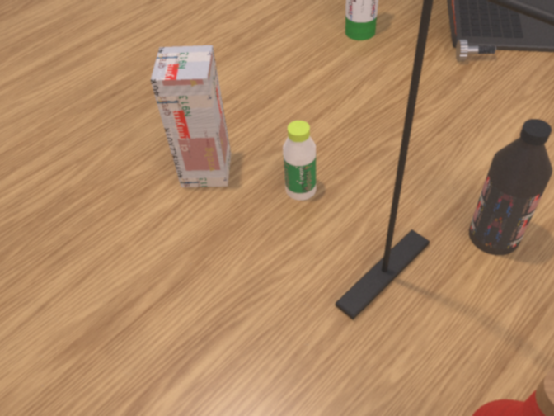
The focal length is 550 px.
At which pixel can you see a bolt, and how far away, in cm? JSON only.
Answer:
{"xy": [475, 49], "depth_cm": 99.9}

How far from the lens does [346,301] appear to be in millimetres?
701

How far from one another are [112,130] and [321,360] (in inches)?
21.53

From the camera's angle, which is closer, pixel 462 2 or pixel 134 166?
pixel 134 166

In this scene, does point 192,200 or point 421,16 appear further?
point 192,200

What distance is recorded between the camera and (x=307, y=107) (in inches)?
37.87

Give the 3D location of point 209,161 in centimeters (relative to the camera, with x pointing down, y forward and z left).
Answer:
(-6.8, 81.3, 9.9)

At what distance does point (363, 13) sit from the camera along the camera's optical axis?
1034 mm

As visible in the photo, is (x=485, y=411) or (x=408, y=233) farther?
(x=408, y=233)

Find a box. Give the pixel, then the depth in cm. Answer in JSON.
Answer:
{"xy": [193, 114], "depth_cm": 74.4}

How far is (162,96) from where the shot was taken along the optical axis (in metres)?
0.722

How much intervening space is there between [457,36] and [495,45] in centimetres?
7.7

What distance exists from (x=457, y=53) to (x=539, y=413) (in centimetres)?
80.3

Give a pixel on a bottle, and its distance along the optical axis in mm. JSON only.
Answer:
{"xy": [299, 162], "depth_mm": 766}

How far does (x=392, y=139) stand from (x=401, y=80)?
156mm

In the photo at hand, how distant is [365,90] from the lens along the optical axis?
38.68 inches

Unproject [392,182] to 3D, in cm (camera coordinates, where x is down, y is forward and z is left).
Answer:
(-3.9, 84.1, -17.6)

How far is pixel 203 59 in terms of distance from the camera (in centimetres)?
72.2

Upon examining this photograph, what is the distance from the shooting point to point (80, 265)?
2.545ft

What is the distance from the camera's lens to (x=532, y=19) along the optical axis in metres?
1.070
